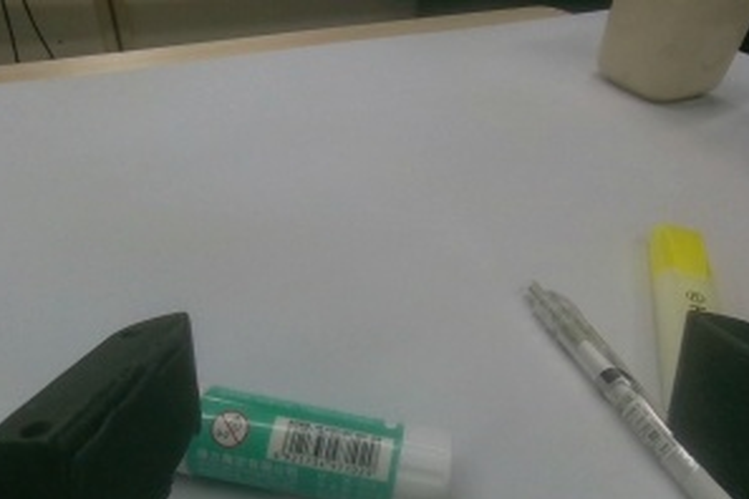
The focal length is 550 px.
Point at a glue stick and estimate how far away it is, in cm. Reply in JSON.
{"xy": [319, 452], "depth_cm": 14.5}
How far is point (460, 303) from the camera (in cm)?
23.1
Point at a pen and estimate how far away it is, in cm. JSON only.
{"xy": [631, 407], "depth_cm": 18.6}
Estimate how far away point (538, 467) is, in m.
0.18
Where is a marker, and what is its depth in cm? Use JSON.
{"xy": [682, 283], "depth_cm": 23.1}
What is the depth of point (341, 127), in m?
0.34
